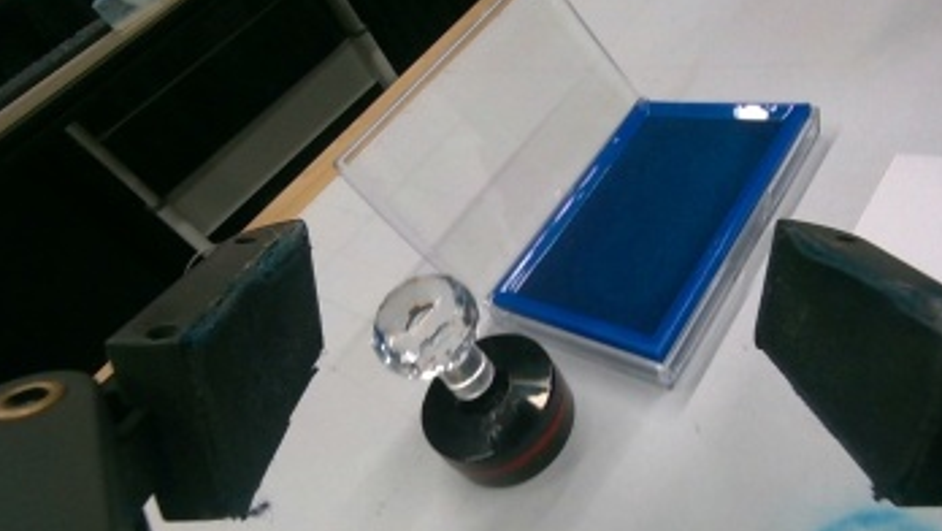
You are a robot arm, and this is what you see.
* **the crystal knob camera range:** 0.172 m
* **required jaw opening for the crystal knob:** 0.032 m
